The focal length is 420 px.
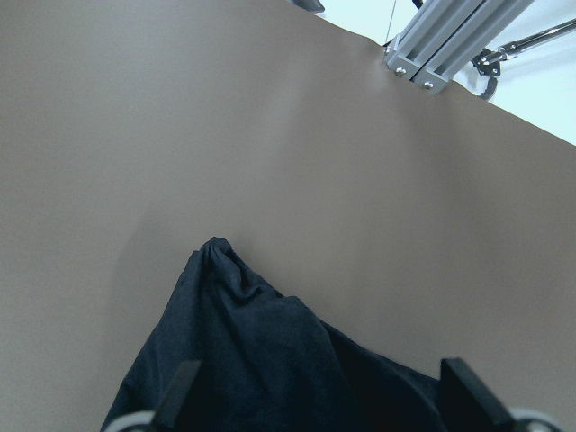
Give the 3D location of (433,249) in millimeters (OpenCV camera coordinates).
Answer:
(125, 27, 361)

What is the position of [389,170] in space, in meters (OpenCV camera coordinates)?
(0.091, -0.043, 0.379)

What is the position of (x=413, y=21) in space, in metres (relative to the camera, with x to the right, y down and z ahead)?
(0.113, -0.178, 0.377)

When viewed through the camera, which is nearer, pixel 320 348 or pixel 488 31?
pixel 320 348

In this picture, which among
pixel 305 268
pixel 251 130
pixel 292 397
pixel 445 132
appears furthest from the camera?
pixel 445 132

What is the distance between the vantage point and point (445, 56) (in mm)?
385

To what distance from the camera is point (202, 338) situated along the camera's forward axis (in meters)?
0.26

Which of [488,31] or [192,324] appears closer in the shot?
[192,324]

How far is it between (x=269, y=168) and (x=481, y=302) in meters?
0.21

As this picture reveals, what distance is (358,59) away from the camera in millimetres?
415

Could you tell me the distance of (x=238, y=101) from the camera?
0.37 m

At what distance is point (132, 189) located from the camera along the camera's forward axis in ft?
1.05

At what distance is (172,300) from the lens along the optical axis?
28.1 centimetres

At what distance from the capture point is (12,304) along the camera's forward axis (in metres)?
0.27

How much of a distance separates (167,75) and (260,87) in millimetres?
81

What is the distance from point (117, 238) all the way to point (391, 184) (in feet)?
0.76

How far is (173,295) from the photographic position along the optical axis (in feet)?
0.93

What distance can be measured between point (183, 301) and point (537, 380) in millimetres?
291

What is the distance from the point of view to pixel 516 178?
41.3cm

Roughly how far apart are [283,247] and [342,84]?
17.7 centimetres

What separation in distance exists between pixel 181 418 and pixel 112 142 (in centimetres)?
26.6

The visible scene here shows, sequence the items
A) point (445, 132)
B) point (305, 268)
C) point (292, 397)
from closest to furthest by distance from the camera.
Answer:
point (292, 397) → point (305, 268) → point (445, 132)

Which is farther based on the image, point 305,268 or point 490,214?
point 490,214
